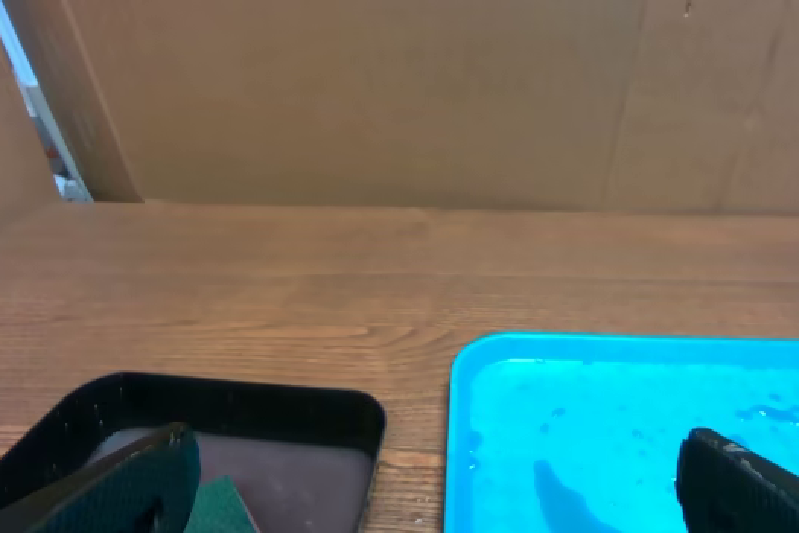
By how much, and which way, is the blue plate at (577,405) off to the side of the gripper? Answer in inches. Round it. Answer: Close to 4 inches right.
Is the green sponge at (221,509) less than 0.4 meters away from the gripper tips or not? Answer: yes
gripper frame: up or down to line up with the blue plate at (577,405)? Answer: The gripper should go down.
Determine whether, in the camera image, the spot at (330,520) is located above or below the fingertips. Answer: In the camera image, the spot at (330,520) is below the fingertips.
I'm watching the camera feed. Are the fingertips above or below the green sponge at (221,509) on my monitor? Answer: The fingertips appear above the green sponge at (221,509) in the image.
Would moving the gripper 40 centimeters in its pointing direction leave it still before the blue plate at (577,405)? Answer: no
